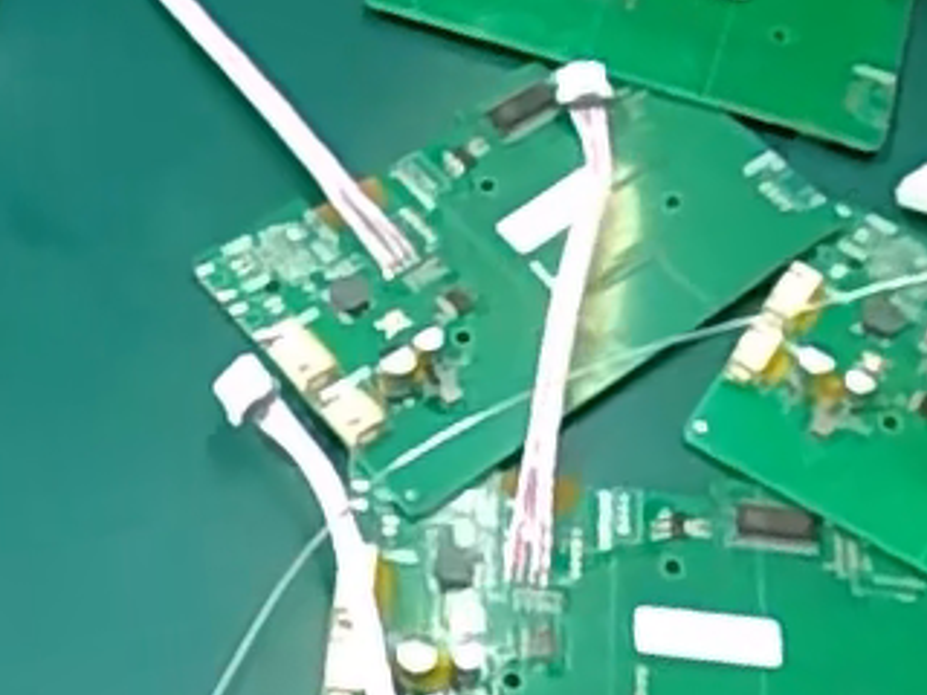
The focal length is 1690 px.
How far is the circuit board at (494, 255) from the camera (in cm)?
38.9
